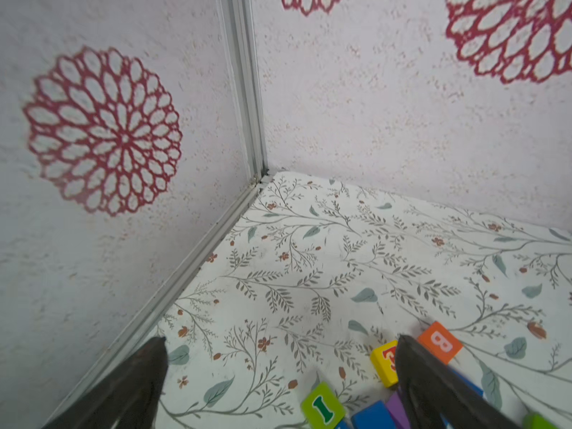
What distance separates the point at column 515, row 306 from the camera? 254 mm
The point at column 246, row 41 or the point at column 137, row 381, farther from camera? The point at column 246, row 41
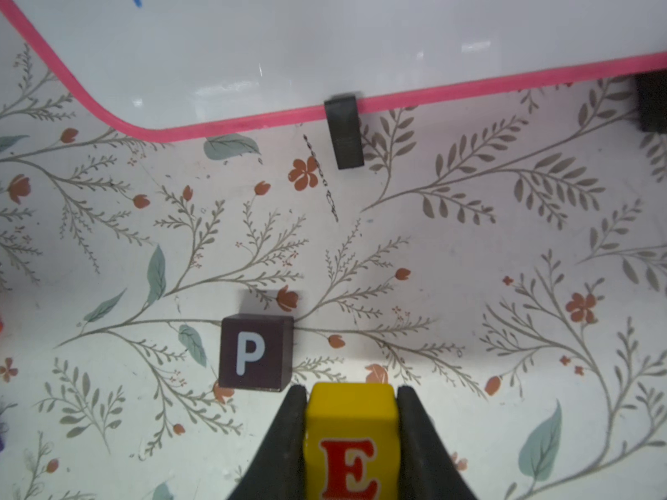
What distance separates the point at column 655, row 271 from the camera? 115 mm
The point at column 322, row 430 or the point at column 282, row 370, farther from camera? The point at column 282, row 370
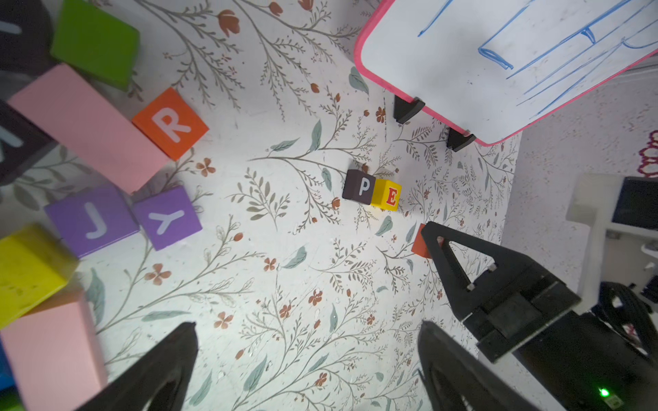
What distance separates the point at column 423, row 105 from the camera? 252 mm
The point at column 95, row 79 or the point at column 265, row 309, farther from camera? The point at column 265, row 309
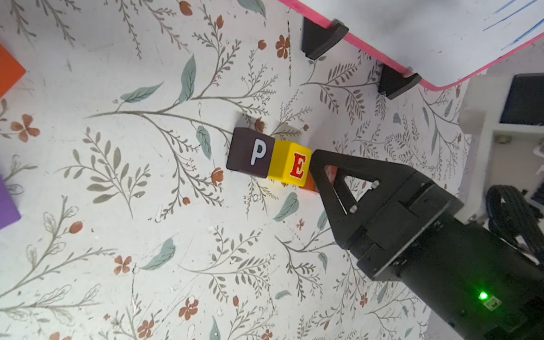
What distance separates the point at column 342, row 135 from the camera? 343 mm
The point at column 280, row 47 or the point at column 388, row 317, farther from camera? The point at column 388, row 317
